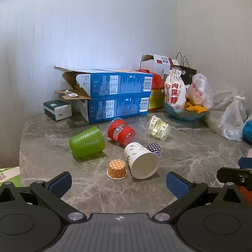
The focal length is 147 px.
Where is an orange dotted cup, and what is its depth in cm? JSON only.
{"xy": [116, 169], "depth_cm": 32.5}
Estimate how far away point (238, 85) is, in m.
0.671
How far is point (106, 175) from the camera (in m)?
0.345
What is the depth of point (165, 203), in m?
0.272
